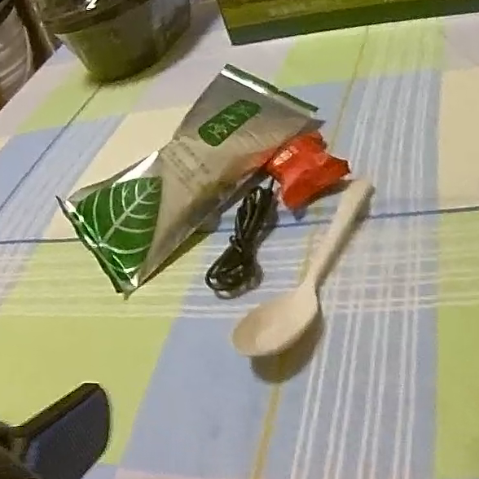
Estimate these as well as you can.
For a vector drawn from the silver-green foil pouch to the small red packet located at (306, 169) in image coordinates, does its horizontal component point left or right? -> right
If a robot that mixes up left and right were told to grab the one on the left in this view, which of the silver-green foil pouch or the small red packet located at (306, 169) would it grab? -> the small red packet
